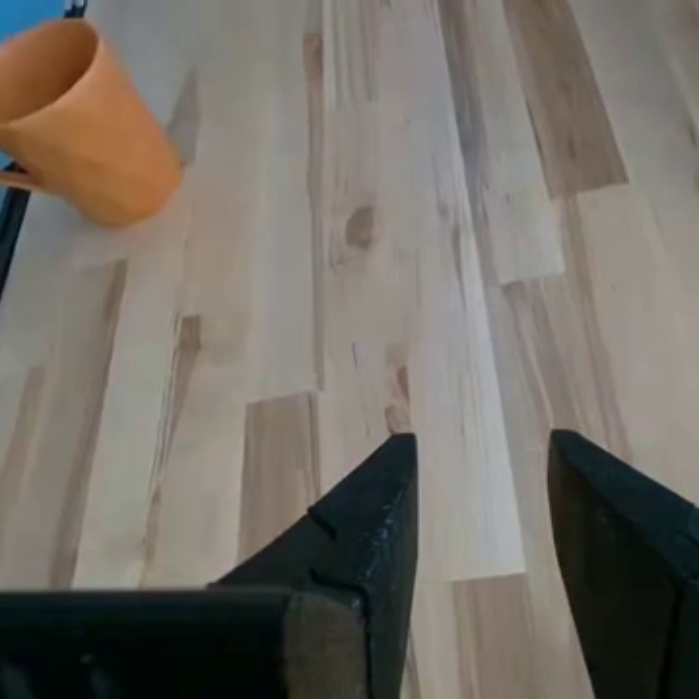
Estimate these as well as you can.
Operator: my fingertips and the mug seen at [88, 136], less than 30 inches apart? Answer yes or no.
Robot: yes
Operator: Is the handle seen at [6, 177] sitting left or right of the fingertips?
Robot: left
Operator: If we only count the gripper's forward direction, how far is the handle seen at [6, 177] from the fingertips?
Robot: 0.312 meters
